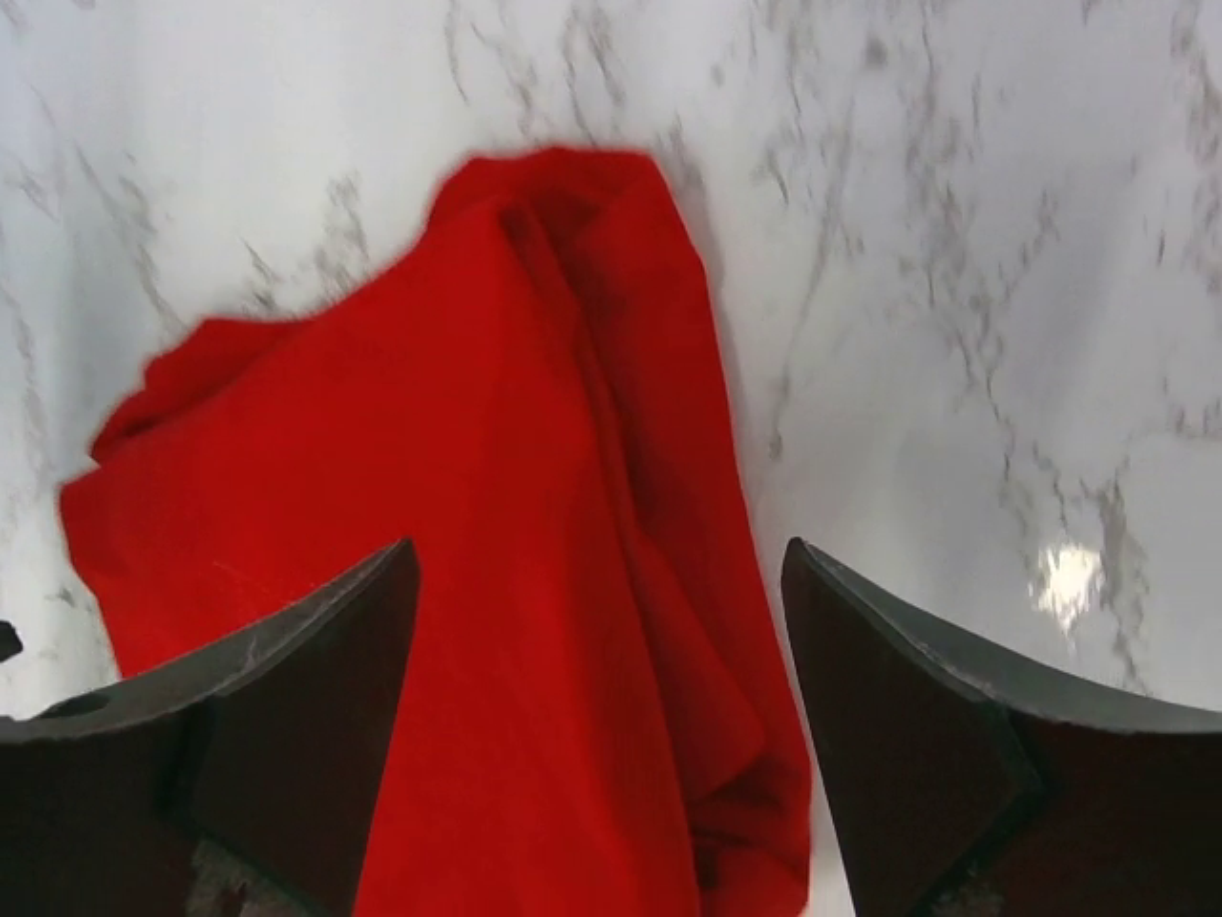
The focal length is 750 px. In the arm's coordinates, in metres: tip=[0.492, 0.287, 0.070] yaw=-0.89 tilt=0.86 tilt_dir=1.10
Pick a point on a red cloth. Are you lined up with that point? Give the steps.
Red cloth: at (506, 405)
Where the gripper would land if lowered vertically: (672, 526)
Gap right in the picture: about -0.037 m
Gap up in the picture: about 0.030 m
Picture right, in the arm's axes = (cos(yaw), sin(yaw)) = (cos(-0.89), sin(-0.89)) = (0.629, -0.777)
Picture up, in the arm's axes = (-sin(yaw), cos(yaw)) = (0.777, 0.629)
Move = gap right * picture right + gap up * picture up = -0.037 * (0.629, -0.777) + 0.030 * (0.777, 0.629) = (0.000, 0.048) m
New position = tip + move = (0.492, 0.287) + (0.000, 0.048) = (0.492, 0.335) m
Distance to move = sqrt(0.000^2 + 0.048^2) = 0.048 m
Lined up (within 0.02 m)? 0.048 >= 0.02, so no
